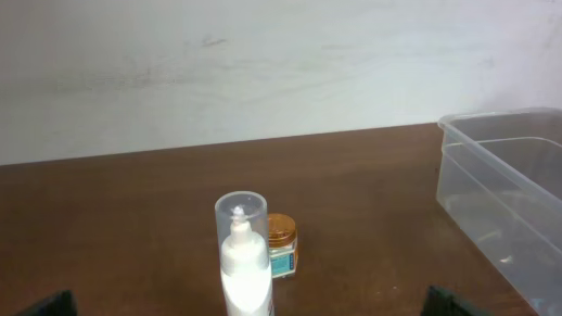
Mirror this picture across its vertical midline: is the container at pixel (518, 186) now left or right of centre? left
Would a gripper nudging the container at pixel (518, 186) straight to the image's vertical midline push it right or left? left
